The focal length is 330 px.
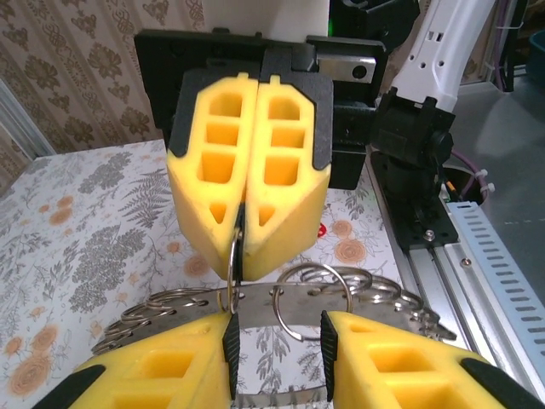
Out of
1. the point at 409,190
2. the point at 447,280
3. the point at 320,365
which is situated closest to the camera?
the point at 320,365

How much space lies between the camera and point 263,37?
5.49 inches

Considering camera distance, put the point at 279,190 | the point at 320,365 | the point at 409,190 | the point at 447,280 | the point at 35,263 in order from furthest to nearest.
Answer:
the point at 35,263
the point at 409,190
the point at 447,280
the point at 320,365
the point at 279,190

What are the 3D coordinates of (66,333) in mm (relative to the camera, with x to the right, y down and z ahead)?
(-257, 159, 405)

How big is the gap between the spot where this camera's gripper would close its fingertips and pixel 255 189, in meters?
0.040

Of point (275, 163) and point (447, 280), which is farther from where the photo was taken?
point (447, 280)

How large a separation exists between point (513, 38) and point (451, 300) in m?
0.533

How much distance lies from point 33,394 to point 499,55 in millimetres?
884

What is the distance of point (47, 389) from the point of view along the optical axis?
0.358 metres

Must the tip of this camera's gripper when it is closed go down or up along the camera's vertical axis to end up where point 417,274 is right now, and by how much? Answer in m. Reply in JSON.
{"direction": "down", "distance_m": 0.048}

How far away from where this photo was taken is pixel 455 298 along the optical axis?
358mm

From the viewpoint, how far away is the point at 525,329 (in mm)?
325

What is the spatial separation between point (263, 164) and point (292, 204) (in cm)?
1.6

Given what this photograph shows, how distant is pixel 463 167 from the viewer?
499mm

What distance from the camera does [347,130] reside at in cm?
15.1

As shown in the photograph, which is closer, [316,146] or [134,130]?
[316,146]

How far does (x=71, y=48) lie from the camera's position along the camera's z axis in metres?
0.641

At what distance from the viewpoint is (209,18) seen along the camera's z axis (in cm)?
13.7

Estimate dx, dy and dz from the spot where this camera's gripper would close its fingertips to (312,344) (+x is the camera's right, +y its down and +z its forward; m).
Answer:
(0.037, 0.112, 0.254)

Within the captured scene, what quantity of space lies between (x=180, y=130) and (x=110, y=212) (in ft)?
1.722

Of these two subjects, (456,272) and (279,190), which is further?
(456,272)

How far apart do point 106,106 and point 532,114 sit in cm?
83.6

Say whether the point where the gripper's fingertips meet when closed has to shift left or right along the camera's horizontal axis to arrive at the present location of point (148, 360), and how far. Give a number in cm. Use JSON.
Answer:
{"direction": "left", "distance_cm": 2.9}

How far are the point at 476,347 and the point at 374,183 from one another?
25.6 centimetres

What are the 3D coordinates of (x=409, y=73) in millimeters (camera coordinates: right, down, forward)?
(148, -146, 365)

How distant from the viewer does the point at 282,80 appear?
11.6 cm

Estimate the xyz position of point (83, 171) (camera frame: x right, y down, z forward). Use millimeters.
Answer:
(-391, -68, 672)
